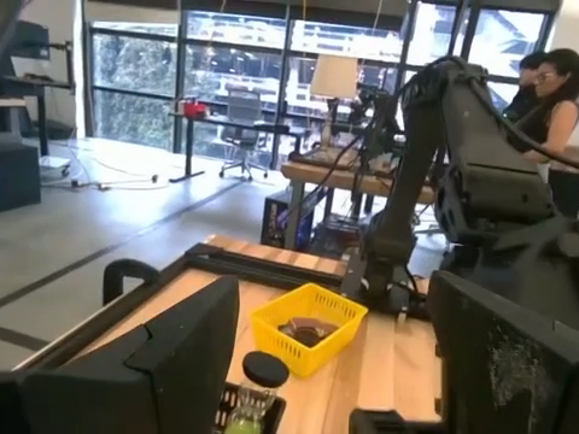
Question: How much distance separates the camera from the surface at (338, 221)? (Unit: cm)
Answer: Approx. 328.0 cm

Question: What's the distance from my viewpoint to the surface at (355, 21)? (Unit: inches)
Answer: Approx. 168.7 in

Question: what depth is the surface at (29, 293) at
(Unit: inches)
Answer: Approx. 84.0 in

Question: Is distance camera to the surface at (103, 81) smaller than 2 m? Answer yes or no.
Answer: No

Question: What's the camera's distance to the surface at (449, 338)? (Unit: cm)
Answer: Approx. 9.2 cm

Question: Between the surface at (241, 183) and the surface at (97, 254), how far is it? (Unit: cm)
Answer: Approx. 247.0 cm

